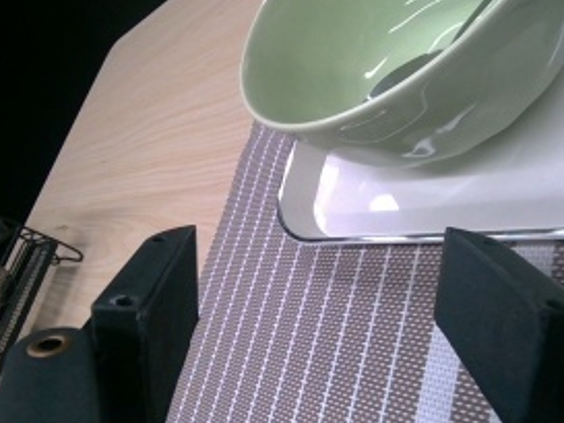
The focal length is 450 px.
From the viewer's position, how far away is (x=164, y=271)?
0.263 ft

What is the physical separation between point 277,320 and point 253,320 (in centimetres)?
1.7

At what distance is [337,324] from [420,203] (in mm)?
59

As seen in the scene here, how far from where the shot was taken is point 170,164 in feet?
1.212

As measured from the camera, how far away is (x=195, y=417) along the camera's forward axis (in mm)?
217

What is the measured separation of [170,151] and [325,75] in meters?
0.212

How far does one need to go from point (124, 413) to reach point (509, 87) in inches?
5.00

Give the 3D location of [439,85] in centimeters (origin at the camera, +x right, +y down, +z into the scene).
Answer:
(4.0, -3.2, 11.6)

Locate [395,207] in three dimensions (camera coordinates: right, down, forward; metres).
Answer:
(0.046, -0.002, 0.184)

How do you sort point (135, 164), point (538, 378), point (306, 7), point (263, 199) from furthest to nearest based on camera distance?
point (135, 164), point (263, 199), point (306, 7), point (538, 378)

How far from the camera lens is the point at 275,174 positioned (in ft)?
0.842

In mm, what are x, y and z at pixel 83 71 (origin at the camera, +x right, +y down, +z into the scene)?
(-571, -404, 1289)

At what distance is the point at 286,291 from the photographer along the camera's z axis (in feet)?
0.692

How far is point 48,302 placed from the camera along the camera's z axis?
0.440 m

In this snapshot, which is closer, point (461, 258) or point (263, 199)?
point (461, 258)

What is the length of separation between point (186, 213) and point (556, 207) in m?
0.230

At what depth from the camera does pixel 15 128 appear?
1.167 meters

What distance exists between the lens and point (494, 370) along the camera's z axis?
79 mm

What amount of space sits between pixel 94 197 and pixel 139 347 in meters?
0.446

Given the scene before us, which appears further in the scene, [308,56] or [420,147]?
[308,56]

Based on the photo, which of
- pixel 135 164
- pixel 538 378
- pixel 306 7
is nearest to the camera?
pixel 538 378

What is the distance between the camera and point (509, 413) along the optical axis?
0.245 ft

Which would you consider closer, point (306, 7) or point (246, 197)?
point (306, 7)
